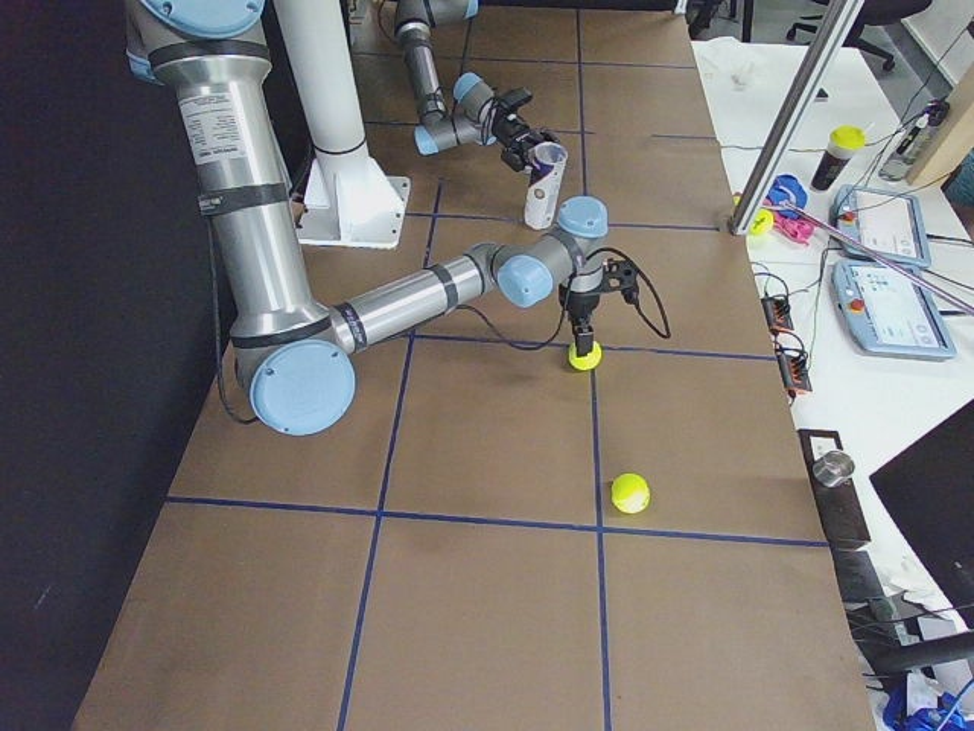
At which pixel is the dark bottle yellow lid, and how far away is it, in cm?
(843, 140), 156.2 cm
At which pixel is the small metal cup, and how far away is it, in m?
(831, 468), 1.083 m
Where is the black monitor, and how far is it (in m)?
(926, 491), 0.894 m
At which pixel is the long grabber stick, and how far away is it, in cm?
(898, 267), 147.3 cm
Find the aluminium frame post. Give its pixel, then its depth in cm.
(837, 26), 101.6 cm
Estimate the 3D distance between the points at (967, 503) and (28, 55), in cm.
142.3
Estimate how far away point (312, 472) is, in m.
1.07
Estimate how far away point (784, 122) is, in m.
1.19
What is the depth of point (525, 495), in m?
1.04
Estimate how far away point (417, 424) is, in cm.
113.1
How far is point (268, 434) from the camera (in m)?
1.12
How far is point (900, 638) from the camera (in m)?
0.98
